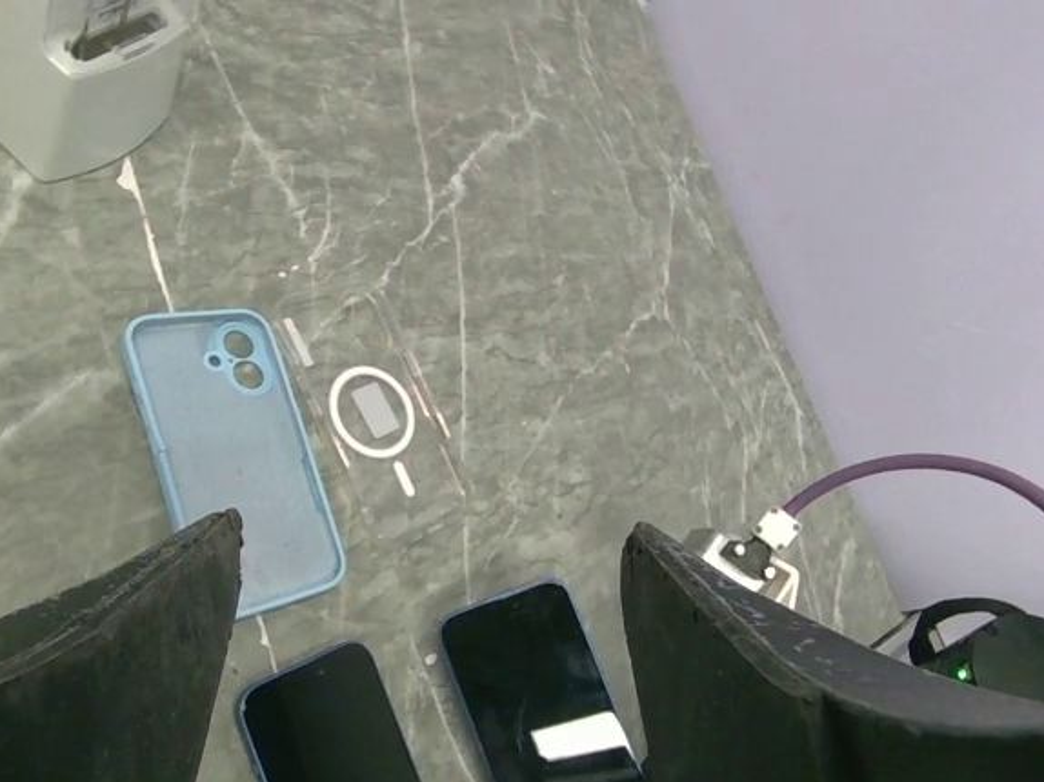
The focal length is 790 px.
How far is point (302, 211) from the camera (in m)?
0.468
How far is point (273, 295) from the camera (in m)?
0.435
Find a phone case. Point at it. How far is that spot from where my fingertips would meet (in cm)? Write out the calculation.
Where the fingertips would meet: pixel (431, 533), depth ≈ 14.9 cm
Phone case: pixel (206, 364), depth ≈ 39.5 cm
Forward = object depth − fingertip depth = 39.5 − 14.9 = 24.6 cm
Right of the fingertips ≈ -12.3 cm
Down from the fingertips ≈ -5.6 cm
Straight-line distance = √(forward² + right² + down²) = √(24.6² + (-12.3)² + (-5.6)²) = 28.1 cm
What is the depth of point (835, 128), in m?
0.745
